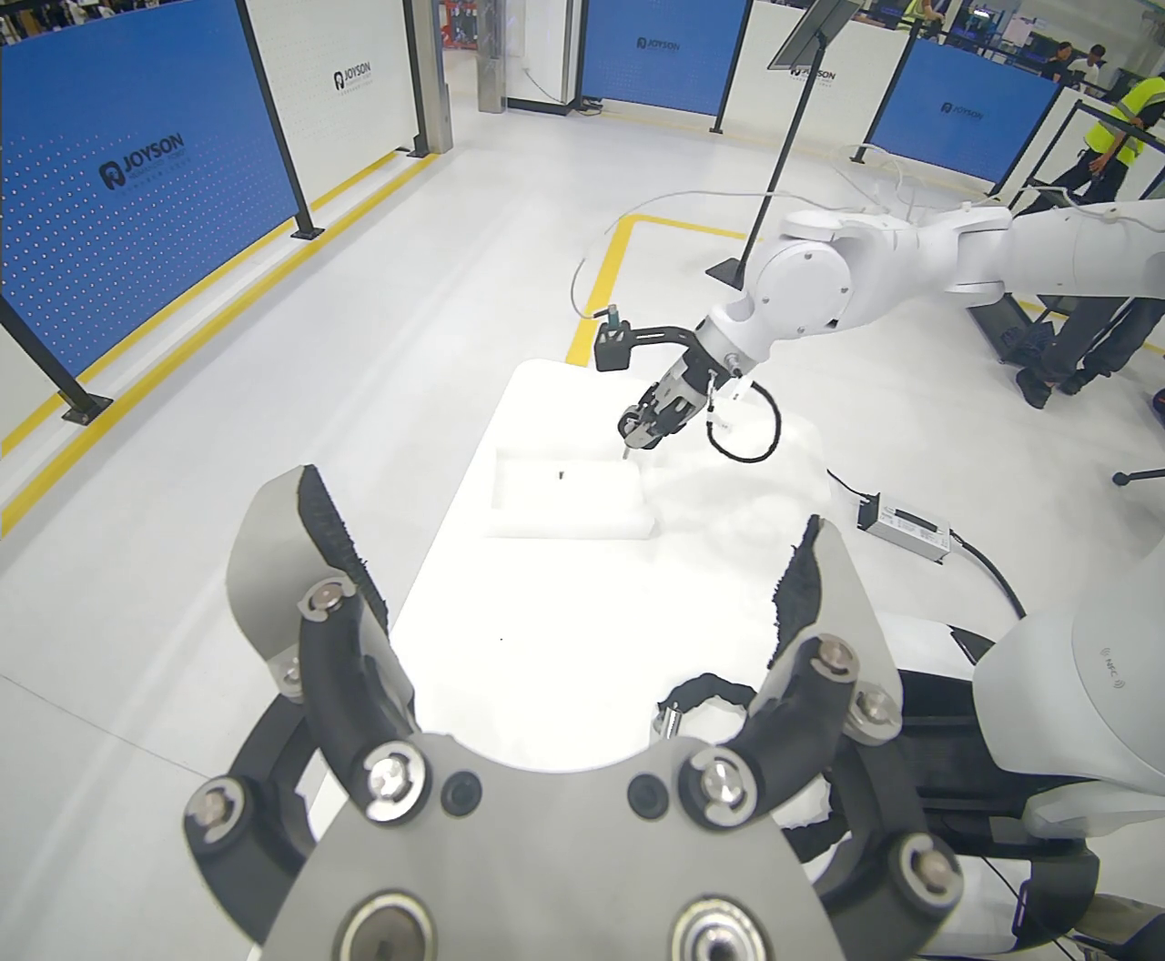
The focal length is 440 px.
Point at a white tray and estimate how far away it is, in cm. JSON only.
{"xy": [564, 496], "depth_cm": 67.4}
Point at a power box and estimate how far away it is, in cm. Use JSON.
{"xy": [906, 528], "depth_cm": 139.1}
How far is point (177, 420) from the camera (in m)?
1.559
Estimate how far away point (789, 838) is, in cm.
44.0
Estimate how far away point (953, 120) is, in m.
3.538
